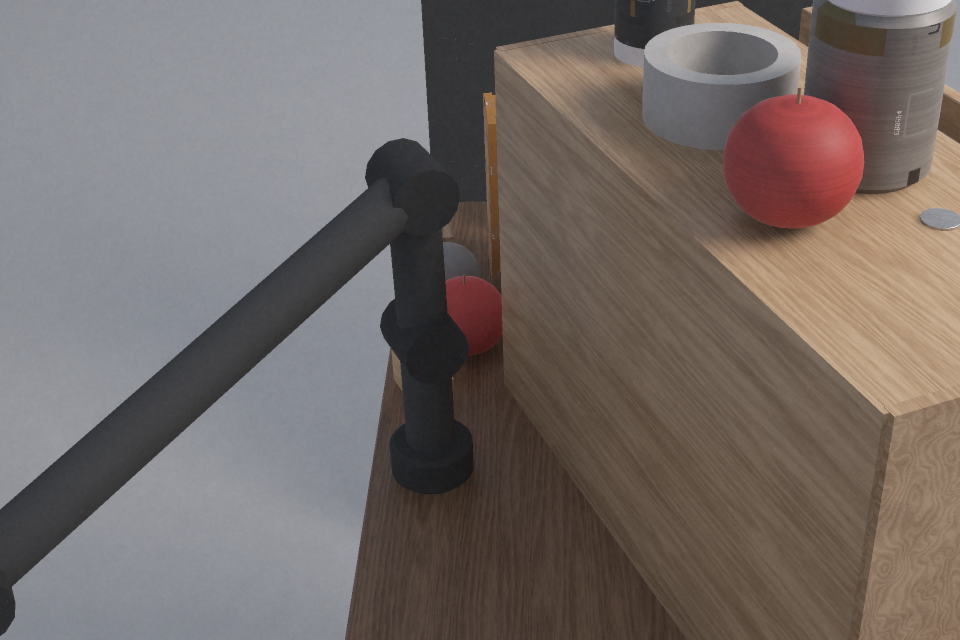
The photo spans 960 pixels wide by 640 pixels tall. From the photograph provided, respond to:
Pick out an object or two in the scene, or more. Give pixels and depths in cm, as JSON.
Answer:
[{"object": "coin", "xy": [940, 219], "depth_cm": 86.3}]

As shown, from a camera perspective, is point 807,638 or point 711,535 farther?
point 711,535

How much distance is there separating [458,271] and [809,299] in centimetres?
59.7

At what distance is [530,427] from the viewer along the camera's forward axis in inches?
48.61

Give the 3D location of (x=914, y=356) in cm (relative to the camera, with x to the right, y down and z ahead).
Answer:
(23.0, 1.9, 74.9)

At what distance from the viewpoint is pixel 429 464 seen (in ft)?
3.758

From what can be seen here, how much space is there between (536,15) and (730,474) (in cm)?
106.0

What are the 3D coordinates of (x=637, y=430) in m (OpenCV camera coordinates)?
(0.113, 0.080, 1.016)

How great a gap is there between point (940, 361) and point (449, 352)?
441 millimetres

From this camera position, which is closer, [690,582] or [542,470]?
[690,582]

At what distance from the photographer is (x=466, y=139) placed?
1.928 m

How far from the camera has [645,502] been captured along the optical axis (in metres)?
1.035

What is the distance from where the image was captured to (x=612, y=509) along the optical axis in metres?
1.102

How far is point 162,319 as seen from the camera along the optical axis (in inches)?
121.01

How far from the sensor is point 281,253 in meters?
3.290

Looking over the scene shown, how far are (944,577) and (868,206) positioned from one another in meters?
0.234

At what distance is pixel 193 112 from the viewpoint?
394.9cm

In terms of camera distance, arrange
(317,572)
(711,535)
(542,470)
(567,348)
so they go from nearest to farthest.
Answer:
(711,535)
(567,348)
(542,470)
(317,572)
